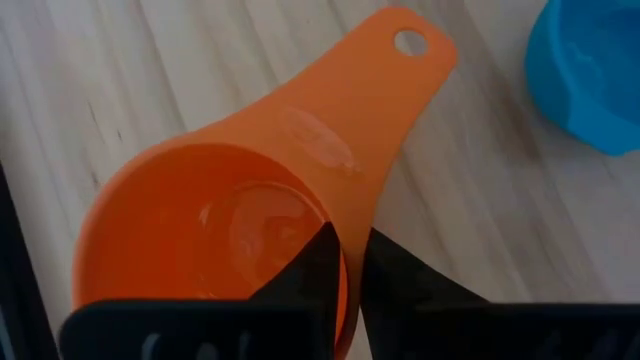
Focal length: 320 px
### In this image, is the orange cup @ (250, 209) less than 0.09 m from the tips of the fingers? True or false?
True

